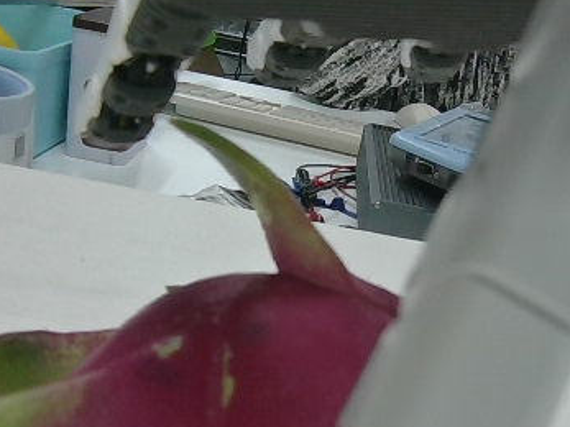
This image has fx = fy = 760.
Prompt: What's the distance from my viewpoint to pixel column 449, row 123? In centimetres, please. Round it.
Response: roughly 70cm

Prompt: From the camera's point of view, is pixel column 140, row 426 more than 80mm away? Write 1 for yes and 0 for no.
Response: 1

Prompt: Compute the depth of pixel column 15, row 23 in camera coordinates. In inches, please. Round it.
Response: roughly 33in

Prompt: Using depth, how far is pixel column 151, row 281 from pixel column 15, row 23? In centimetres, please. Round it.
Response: roughly 57cm

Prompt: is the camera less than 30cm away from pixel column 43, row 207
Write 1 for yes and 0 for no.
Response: 0

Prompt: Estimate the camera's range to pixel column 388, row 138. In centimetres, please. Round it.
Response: roughly 76cm

